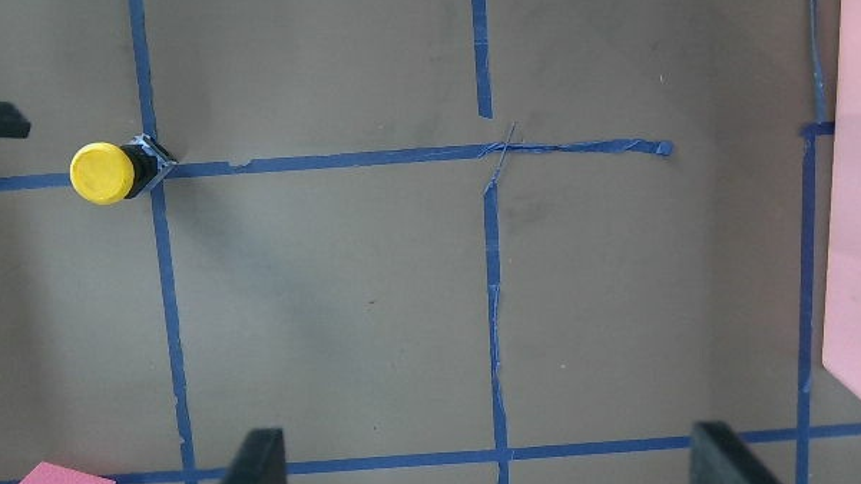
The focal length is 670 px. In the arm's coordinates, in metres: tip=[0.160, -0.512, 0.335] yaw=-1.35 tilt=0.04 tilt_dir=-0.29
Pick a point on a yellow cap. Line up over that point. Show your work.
Yellow cap: pixel (102, 171)
Spot straight below the gripper: (446, 247)
Gap right in the picture: about -0.210 m
Gap up in the picture: about 0.063 m
Picture right, in the arm's axes = (cos(yaw), sin(yaw)) = (cos(-1.35), sin(-1.35)) = (0.219, -0.976)
Picture up, in the arm's axes = (-sin(yaw), cos(yaw)) = (0.976, 0.219)
Move = gap right * picture right + gap up * picture up = -0.210 * (0.219, -0.976) + 0.063 * (0.976, 0.219) = (0.015, 0.219) m
New position = tip + move = (0.160, -0.512) + (0.015, 0.219) = (0.175, -0.293) m
Length of the move = sqrt(0.015^2 + 0.219^2) = 0.220 m
Lined up to begin with (within 0.02 m)? 0.220 >= 0.02, so no
